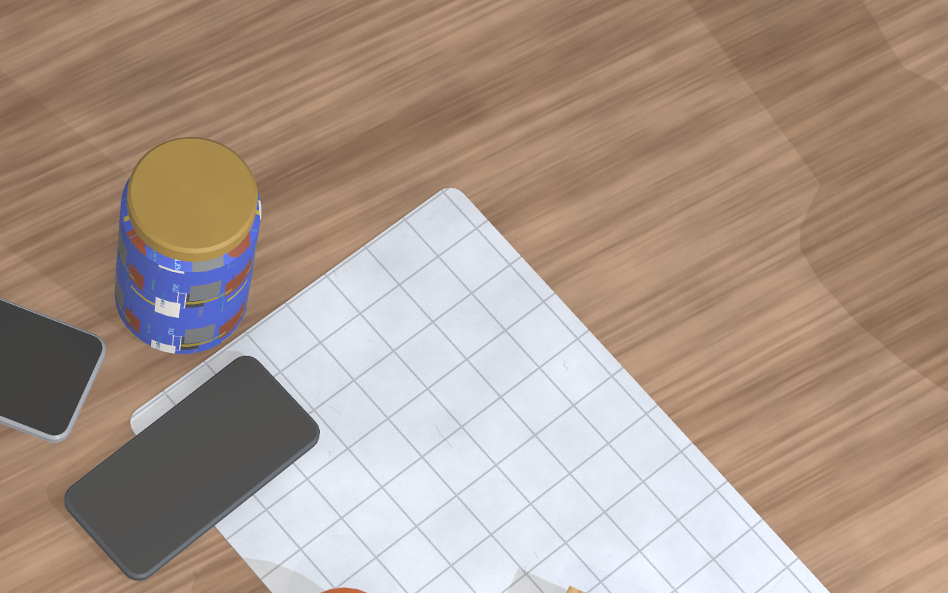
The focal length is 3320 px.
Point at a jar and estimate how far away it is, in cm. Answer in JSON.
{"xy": [187, 245], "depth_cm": 188.2}
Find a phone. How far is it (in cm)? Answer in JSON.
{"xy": [191, 468], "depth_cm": 196.6}
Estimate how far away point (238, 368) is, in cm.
199.7
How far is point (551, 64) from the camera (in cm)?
212.5
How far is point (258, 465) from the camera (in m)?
1.972
